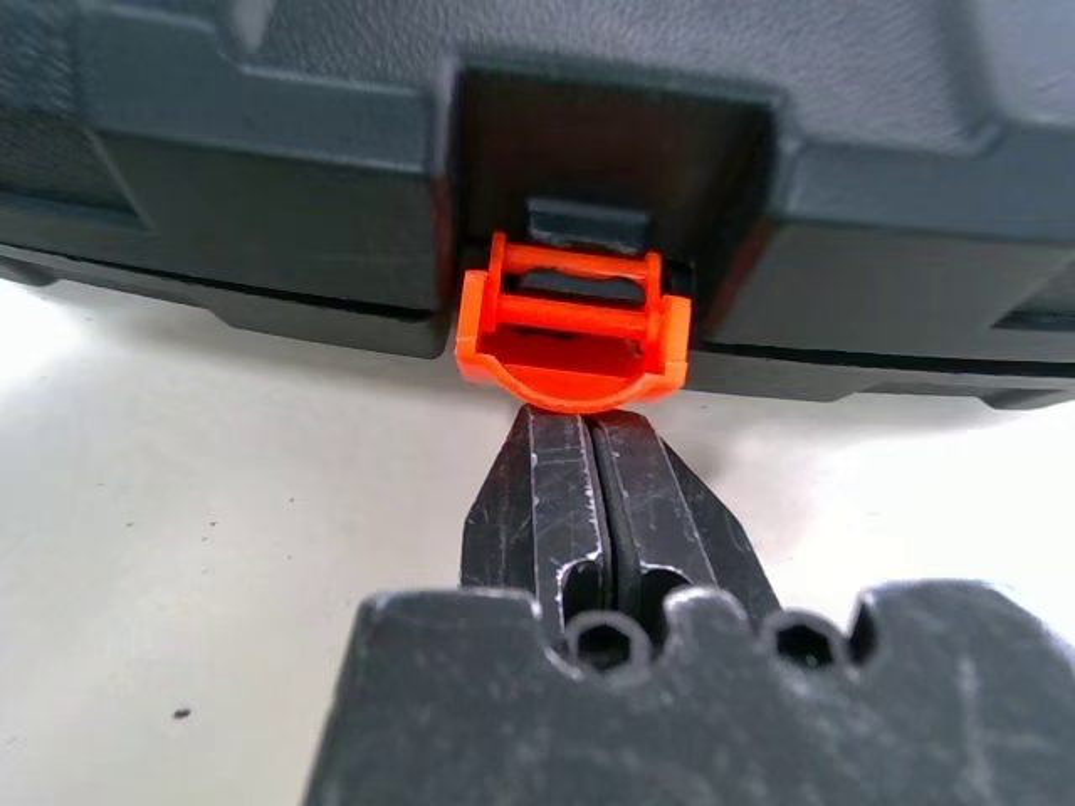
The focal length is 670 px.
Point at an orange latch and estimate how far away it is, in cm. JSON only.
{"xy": [571, 329], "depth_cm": 7.9}
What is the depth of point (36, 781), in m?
0.097
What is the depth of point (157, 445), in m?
0.115
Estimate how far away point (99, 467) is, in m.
0.113
